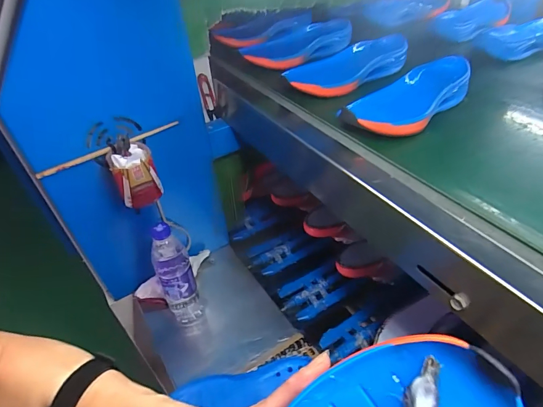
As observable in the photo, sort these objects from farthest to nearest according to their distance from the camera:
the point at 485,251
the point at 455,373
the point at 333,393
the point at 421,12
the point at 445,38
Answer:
the point at 421,12 > the point at 445,38 > the point at 485,251 > the point at 333,393 > the point at 455,373

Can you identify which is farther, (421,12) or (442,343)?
(421,12)

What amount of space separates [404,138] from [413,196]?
12.4cm

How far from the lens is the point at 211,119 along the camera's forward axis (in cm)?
70.5

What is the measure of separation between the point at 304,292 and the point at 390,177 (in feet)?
1.387

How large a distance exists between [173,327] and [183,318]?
63 millimetres

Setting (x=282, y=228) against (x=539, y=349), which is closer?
(x=539, y=349)

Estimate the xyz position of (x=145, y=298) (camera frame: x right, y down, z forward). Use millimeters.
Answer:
(-256, 193, 733)

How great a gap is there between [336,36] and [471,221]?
491 mm

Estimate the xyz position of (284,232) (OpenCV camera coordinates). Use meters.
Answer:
(0.033, 0.074, 0.916)

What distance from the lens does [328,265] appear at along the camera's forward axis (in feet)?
2.683

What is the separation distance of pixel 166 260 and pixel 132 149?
0.206 m

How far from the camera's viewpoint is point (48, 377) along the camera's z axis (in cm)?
30.1

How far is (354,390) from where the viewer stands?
0.756 ft

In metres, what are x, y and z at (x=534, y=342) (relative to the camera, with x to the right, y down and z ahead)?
(0.438, 0.232, 0.602)

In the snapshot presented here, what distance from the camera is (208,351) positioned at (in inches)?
29.55

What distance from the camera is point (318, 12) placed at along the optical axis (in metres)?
0.732

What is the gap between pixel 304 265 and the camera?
839 mm

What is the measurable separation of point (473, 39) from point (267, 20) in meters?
0.404

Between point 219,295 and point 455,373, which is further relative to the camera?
point 219,295

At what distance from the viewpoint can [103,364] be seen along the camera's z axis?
1.070 feet

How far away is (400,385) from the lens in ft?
0.723

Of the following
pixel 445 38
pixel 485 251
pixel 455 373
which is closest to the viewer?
pixel 455 373
